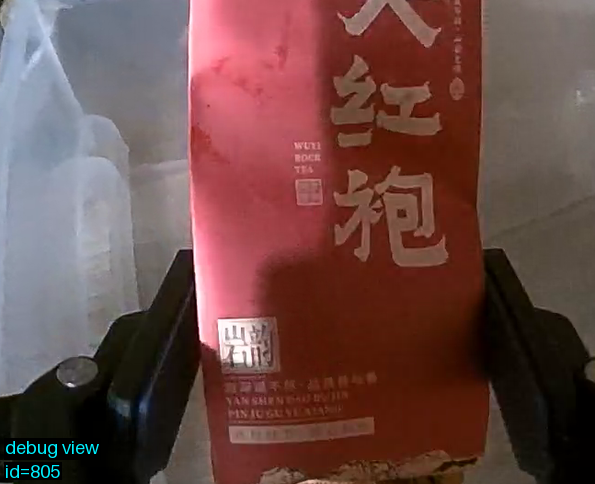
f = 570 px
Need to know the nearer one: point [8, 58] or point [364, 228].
Point [364, 228].

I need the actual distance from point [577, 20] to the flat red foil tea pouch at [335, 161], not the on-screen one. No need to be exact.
15 cm.

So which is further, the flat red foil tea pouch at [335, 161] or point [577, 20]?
Point [577, 20].

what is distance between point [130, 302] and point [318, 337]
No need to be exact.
10 cm.

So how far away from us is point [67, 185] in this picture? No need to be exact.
16 cm.

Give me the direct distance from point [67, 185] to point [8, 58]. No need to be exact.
4 cm.

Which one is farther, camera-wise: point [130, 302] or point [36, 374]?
Point [130, 302].

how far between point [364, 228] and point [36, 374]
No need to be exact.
7 cm.

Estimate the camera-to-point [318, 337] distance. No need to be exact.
10 cm.

